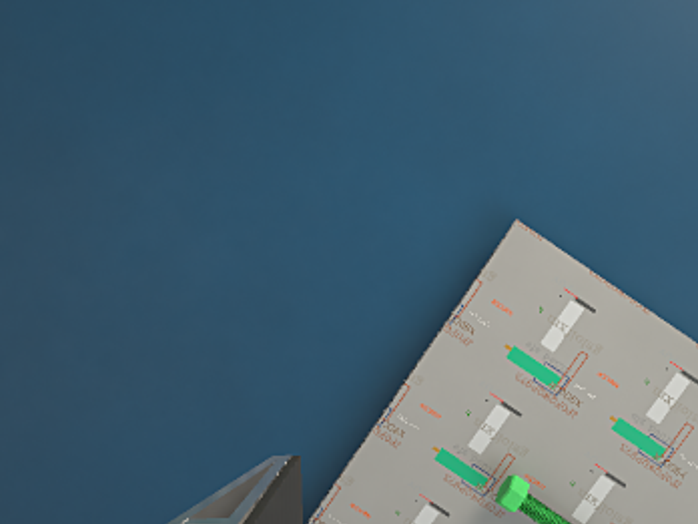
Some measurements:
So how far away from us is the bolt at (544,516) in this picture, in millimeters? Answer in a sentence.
The z-distance from the camera to the bolt at (544,516) is 245 millimeters.

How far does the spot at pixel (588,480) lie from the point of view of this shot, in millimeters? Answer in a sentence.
The spot at pixel (588,480) sits 249 millimeters from the camera.

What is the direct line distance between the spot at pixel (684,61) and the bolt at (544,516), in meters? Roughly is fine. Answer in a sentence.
Between the spot at pixel (684,61) and the bolt at (544,516), the distance is 0.19 meters.

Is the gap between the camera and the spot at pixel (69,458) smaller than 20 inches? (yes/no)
yes

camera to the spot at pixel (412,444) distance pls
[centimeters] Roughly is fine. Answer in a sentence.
The spot at pixel (412,444) sits 26 centimeters from the camera.

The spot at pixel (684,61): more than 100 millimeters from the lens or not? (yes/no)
yes

